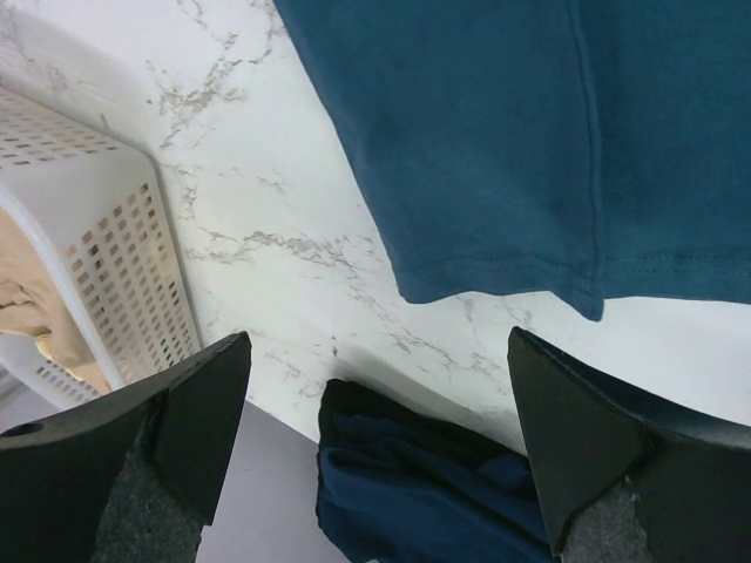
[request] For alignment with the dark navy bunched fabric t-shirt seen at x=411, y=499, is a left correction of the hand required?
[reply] No.
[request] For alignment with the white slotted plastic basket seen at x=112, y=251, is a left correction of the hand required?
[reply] Yes.
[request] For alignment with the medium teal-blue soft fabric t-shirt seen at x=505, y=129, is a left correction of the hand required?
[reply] No.
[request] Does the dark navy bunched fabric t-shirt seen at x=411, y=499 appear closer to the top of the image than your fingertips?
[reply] No.
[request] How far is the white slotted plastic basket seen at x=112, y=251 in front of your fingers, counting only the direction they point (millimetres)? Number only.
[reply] 122
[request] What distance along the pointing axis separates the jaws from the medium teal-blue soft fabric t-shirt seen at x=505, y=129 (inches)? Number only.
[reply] 3.3
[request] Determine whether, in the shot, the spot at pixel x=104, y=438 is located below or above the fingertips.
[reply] Below.
